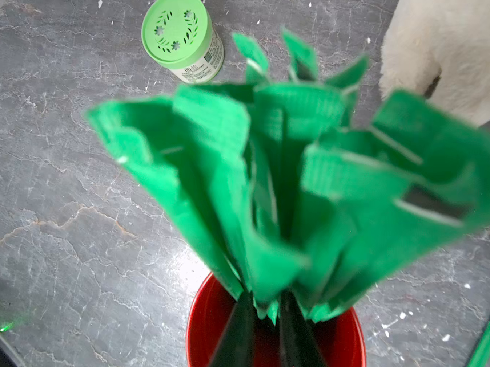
the can seen at column 204, row 322 L-R distance from jaws ... Left by 4 cm.
Own-frame vertical TCP shift toward the can seen at column 204, row 322 ... Down.
